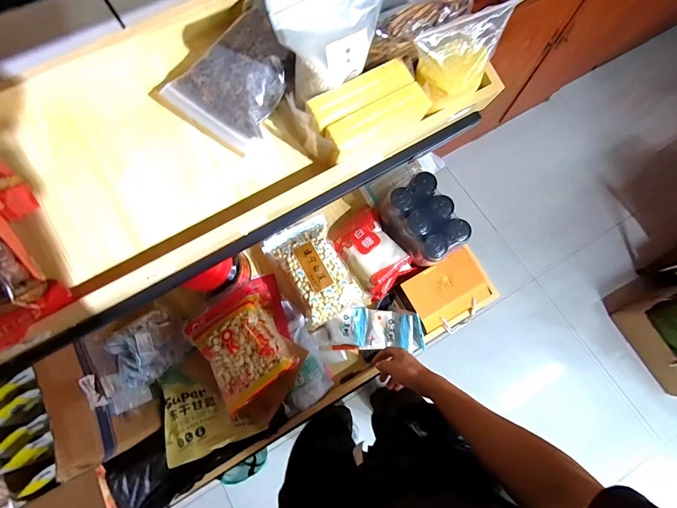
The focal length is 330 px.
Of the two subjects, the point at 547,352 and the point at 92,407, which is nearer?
the point at 92,407

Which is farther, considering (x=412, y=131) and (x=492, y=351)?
(x=492, y=351)

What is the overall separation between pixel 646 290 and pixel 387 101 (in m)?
1.41

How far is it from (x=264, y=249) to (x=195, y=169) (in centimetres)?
26.4

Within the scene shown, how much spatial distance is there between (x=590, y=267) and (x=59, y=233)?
1675mm

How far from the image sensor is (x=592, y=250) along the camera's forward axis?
1.35m

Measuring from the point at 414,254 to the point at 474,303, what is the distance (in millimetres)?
185

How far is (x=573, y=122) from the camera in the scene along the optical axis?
57.30 inches

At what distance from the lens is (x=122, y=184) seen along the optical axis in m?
0.49

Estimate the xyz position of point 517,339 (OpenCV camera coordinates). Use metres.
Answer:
(0.785, 0.373, 1.446)

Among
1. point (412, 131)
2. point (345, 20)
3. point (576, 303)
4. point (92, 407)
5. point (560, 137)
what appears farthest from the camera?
point (560, 137)

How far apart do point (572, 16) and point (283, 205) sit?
4.000ft

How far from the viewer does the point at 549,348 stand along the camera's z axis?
1373 millimetres

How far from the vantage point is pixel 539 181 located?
1551 millimetres

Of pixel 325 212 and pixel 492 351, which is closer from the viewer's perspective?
pixel 325 212

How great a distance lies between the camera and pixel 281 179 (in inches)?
19.84

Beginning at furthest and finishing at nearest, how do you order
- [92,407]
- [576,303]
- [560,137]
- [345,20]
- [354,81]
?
1. [560,137]
2. [576,303]
3. [92,407]
4. [354,81]
5. [345,20]

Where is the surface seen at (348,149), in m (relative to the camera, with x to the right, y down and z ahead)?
(0.013, -0.141, 0.445)

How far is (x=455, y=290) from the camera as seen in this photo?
78.2 cm

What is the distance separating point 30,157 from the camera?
0.47 metres

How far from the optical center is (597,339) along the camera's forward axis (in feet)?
4.18

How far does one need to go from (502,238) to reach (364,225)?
905mm

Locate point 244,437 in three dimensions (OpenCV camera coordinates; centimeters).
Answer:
(-20.7, 40.1, 72.5)
